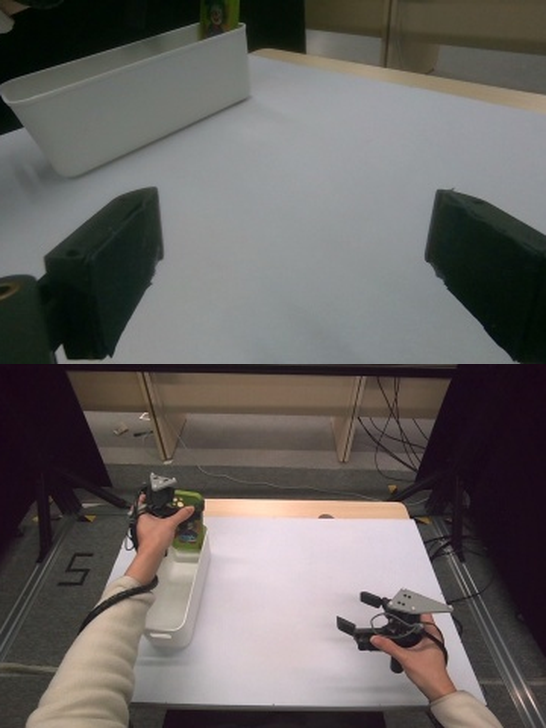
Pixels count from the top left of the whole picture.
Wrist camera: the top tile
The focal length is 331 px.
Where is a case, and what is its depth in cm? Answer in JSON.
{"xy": [216, 17], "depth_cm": 42.2}
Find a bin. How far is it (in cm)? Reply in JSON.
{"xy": [133, 91], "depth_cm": 35.1}
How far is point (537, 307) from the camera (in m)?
0.062
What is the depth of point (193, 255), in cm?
24.8
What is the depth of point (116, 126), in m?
0.355
